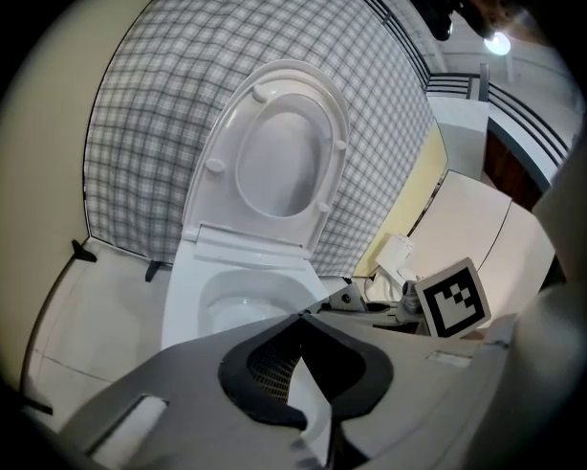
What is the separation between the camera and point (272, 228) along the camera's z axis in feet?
1.253

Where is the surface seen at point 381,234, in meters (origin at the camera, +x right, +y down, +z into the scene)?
(0.779, -0.010, 1.163)

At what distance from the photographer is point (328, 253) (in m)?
1.004

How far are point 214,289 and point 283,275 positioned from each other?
16.9 centimetres

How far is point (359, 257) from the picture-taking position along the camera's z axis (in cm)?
119.8

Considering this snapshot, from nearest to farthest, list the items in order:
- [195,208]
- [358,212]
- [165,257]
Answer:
[195,208], [165,257], [358,212]

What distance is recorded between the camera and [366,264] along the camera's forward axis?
131.5 cm

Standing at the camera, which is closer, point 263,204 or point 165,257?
point 263,204

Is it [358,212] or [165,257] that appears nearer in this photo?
[165,257]

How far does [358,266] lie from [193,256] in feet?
4.314

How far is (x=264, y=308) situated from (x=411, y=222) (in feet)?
5.427

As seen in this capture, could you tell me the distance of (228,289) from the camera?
12.67 inches

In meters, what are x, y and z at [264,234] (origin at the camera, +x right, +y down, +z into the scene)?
(-0.077, -0.003, 0.379)

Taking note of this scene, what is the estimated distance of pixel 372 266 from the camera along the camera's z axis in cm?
137.4

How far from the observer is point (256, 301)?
15.53 inches

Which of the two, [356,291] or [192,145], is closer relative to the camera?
[356,291]

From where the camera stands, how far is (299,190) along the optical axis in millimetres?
426

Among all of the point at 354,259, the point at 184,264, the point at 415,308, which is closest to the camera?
the point at 415,308

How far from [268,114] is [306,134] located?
0.122 meters

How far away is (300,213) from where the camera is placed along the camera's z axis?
0.389 meters

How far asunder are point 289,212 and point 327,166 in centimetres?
17.2

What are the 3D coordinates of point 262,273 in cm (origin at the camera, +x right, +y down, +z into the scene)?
(-7.7, 9.5, 34.9)

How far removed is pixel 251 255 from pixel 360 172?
75.4 cm
